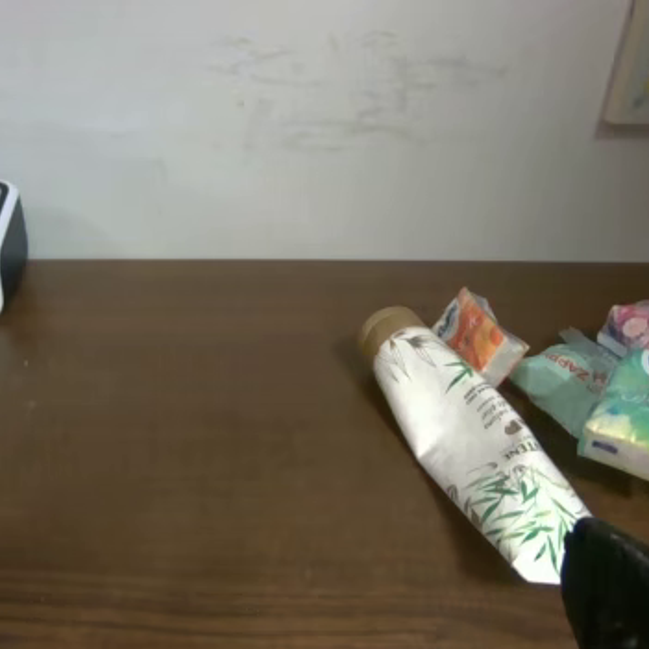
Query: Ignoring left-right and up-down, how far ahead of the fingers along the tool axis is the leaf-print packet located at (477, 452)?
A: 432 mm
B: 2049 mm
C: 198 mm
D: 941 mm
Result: C
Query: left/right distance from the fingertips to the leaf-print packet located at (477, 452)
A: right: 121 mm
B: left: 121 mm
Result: A
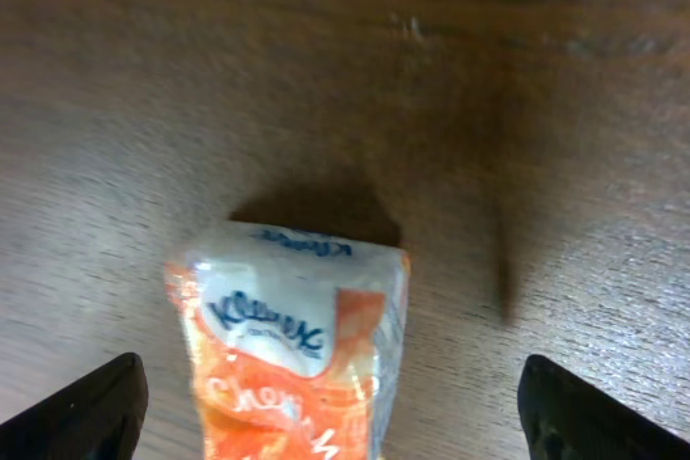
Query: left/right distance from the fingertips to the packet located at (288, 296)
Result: left: 8 mm
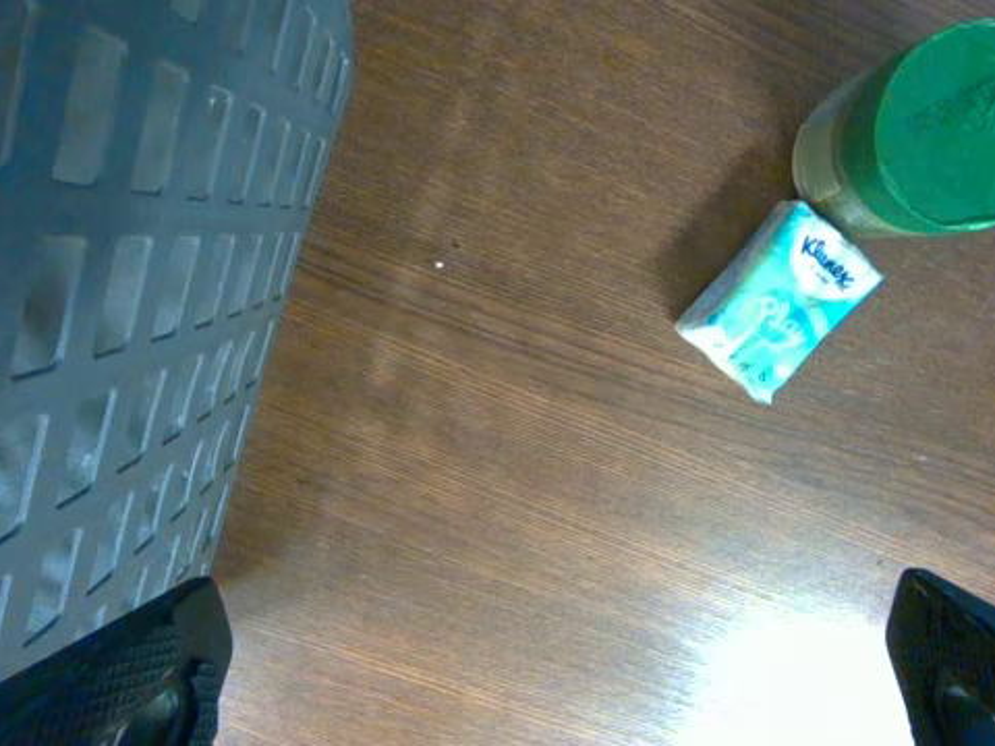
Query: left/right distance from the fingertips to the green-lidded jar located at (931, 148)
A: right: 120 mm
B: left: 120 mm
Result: A
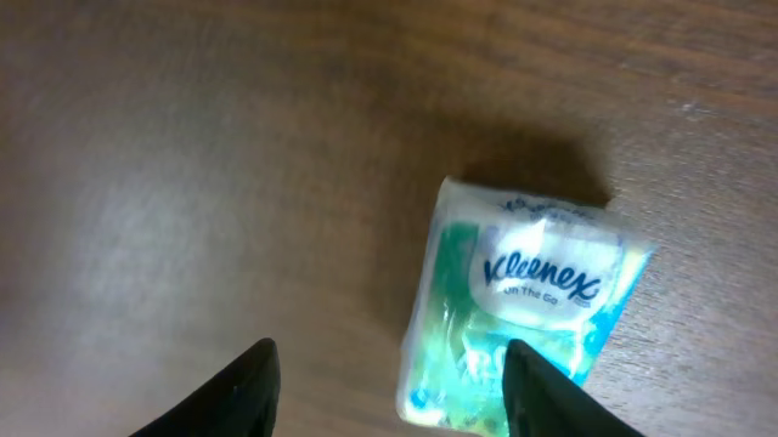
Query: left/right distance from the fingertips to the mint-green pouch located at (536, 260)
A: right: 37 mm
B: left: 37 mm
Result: A
